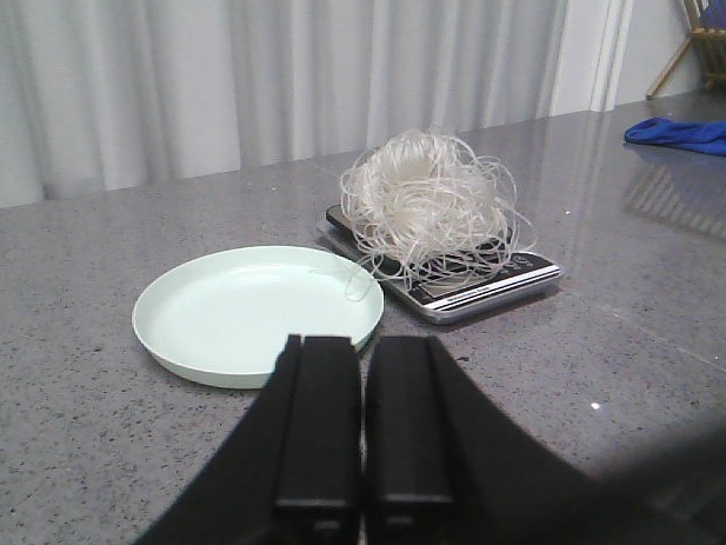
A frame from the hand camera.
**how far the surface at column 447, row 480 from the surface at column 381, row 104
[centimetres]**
roughly 87.3 cm

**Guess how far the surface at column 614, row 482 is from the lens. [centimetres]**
Depth: 30.0 cm.

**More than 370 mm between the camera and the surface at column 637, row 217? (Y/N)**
Y

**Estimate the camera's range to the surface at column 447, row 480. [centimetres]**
The depth is 7.9 cm.

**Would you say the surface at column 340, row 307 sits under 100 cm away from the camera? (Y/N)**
Y

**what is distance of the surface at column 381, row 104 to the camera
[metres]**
Depth: 0.900 m.

